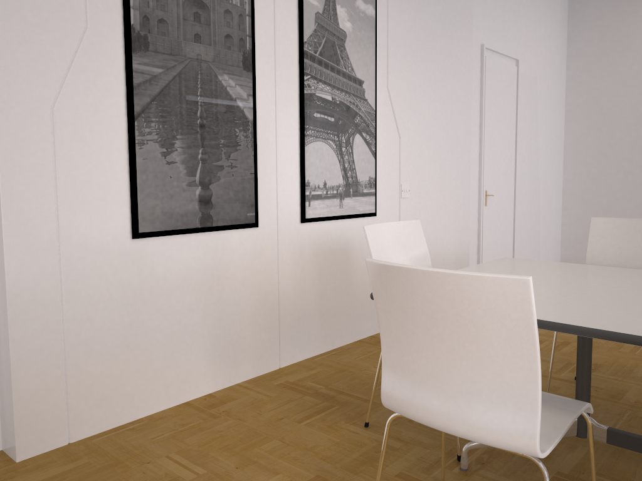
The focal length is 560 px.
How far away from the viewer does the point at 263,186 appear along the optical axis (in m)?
3.21

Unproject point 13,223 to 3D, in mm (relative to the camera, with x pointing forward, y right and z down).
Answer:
(2225, -1231, -20)

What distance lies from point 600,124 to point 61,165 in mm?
6677

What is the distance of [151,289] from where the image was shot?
2704mm

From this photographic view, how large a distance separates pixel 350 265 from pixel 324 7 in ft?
5.54

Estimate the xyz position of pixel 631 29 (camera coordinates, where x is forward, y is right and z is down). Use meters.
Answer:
(6.73, 3.75, -2.41)

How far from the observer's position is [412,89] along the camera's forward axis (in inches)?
170

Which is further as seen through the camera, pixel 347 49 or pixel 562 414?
pixel 347 49

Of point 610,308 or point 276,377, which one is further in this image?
point 276,377

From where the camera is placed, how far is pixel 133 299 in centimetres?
263

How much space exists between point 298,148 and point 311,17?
0.81 m

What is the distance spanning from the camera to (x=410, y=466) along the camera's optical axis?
222 cm

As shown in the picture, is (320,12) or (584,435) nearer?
(584,435)

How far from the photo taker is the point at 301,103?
339 cm

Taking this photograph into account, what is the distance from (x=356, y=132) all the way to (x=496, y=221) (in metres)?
2.70

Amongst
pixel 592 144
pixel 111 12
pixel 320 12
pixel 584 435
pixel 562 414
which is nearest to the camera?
pixel 562 414

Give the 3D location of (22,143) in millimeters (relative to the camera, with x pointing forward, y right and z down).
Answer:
(2235, -1199, -343)

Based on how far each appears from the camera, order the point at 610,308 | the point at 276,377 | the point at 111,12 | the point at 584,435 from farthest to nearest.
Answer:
1. the point at 276,377
2. the point at 111,12
3. the point at 584,435
4. the point at 610,308

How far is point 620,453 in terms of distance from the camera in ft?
7.60

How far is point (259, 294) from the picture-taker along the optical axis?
323cm

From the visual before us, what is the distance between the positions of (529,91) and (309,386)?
190 inches

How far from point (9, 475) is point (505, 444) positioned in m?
1.91

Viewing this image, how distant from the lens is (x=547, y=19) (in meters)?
6.68
